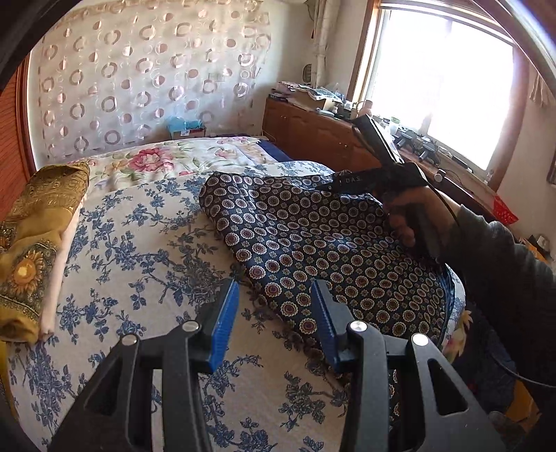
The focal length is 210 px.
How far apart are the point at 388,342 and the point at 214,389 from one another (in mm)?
143

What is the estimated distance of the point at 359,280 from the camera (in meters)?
0.23

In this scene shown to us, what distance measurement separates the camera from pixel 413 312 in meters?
0.19

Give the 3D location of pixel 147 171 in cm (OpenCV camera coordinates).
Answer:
(-61.2, -28.4, 86.2)

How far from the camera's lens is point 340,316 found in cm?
8.2

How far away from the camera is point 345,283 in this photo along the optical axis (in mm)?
221

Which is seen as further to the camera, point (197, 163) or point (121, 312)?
point (197, 163)

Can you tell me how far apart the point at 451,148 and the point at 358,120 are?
5.149 feet

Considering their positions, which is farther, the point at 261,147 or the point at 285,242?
the point at 261,147

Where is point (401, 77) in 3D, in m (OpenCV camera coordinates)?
(1.068, -1.303, 1.225)

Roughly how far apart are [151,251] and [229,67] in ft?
6.66

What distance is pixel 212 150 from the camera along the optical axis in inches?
45.81

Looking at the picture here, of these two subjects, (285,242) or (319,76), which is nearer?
(285,242)

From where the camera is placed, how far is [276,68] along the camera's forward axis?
69.40 inches

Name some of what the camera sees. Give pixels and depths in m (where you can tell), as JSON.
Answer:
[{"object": "folded gold cloth", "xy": [31, 243]}, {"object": "pink-flowered blanket", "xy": [167, 156], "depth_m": 1.004}]

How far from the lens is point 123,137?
141.1 centimetres

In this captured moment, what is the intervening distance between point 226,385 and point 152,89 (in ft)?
6.74

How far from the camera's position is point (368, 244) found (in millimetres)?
275
